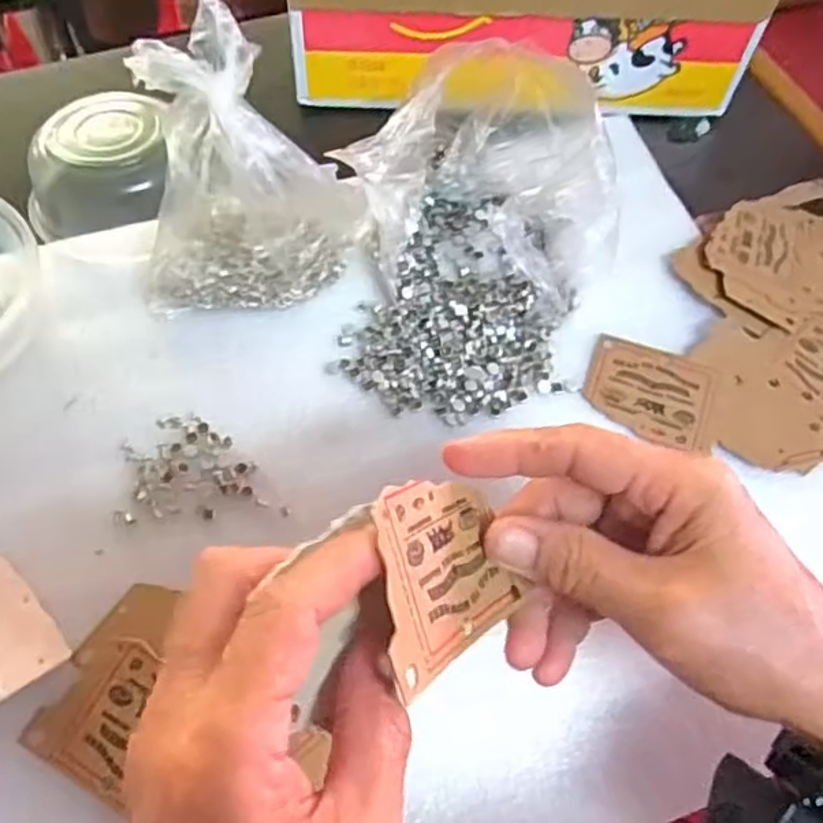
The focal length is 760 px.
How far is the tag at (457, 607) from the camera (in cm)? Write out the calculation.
Edge pixels: (387, 487), (414, 700)
Actual size ≈ 6.7 cm
Size in pixels = √((414 - 387)² + (700 - 487)²) = 215 px
Distance = focal length × actual size / size in pixels = 760 × 6.7 / 215 = 23.7 cm
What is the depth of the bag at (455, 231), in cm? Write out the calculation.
Edge pixels: (472, 43), (472, 419)
Actual size ≈ 19.2 cm
Size in pixels = 419 - 43 = 376 px
Distance = focal length × actual size / size in pixels = 760 × 19.2 / 376 = 38.8 cm
